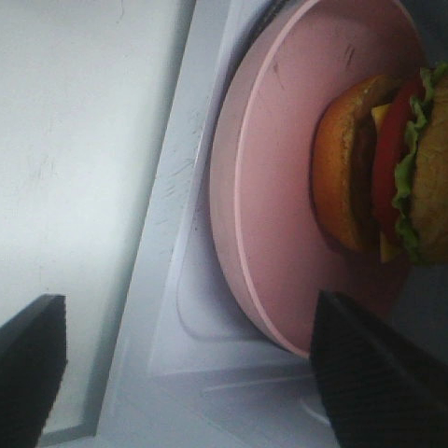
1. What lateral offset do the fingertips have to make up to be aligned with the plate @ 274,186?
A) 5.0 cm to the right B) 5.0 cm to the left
A
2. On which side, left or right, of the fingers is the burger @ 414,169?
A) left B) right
B
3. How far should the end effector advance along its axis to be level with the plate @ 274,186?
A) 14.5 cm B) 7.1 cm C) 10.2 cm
A
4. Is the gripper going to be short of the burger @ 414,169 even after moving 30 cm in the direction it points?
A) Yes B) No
B
